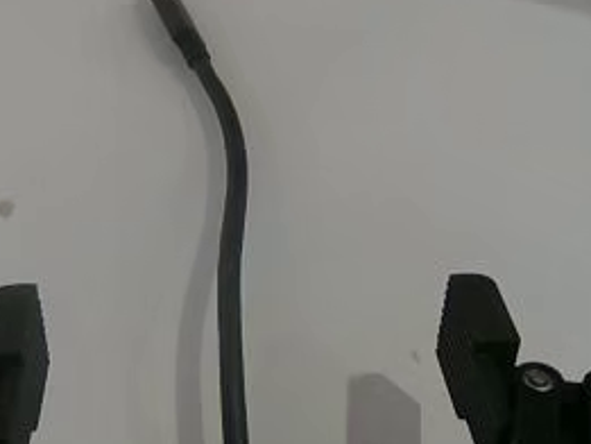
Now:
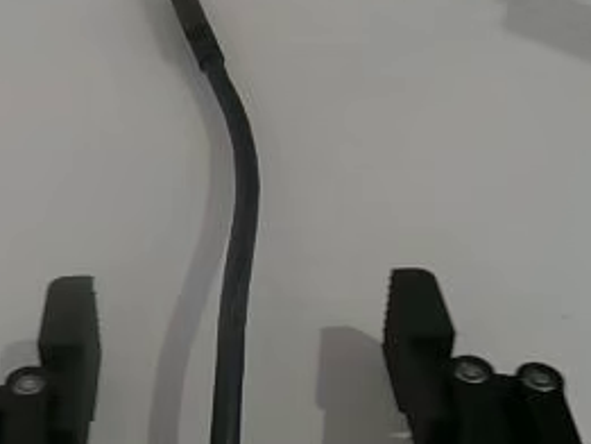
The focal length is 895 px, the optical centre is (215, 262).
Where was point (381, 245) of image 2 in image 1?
[370, 201]
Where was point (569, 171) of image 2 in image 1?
[531, 107]
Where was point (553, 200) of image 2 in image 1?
[518, 137]
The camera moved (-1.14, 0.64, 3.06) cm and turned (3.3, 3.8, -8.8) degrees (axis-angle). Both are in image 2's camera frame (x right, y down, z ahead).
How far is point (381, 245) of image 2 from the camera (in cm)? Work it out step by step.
Same point in image 1: (370, 201)
Lens distortion: small
Without the rotation = (370, 201) rotated by (-3.3, -3.8, 8.8) degrees = (313, 272)
Parallax in x = 313 - 381 = -68 px
Pixels from centre = 313 - 215 = 98 px
Depth = (focal length * move right - pixels from centre * move ahead) / parallax = (895 * (-1.14) - 98 * 3.06) / (-68) = (-1020.3 - 299.88) / (-68) = -1320.18 / (-68) = 19.4 cm
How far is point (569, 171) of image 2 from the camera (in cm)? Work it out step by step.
Same point in image 1: (531, 107)
Lens distortion: small
Without the rotation = (531, 107) rotated by (-3.3, -3.8, 8.8) degrees = (479, 206)
Parallax in x = 479 - 569 = -90 px
Pixels from centre = 479 - 215 = 264 px
Depth = (focal length * move right - pixels from centre * move ahead) / parallax = (895 * (-1.14) - 264 * 3.06) / (-90) = (-1020.3 - 807.84) / (-90) = -1828.14 / (-90) = 20.3 cm
